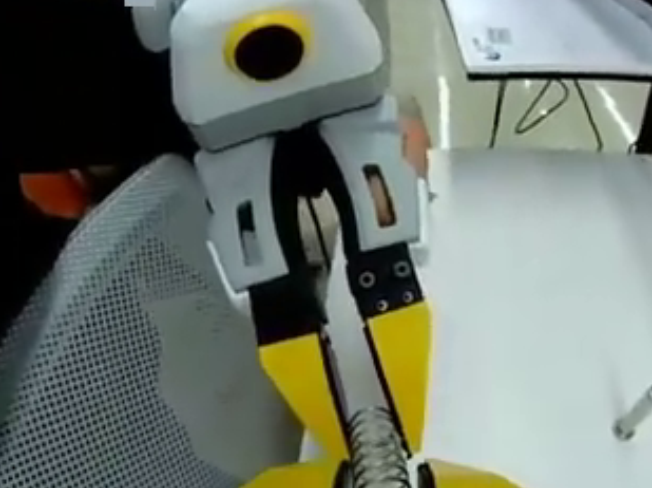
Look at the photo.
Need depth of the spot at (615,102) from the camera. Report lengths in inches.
80.6 in.
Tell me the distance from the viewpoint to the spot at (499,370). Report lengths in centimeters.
28.9 cm.
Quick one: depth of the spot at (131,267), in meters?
0.236 m.
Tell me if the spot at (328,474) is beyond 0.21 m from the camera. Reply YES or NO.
NO.
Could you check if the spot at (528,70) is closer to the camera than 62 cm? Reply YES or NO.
YES.
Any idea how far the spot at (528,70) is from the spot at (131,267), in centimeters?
34.2 cm.
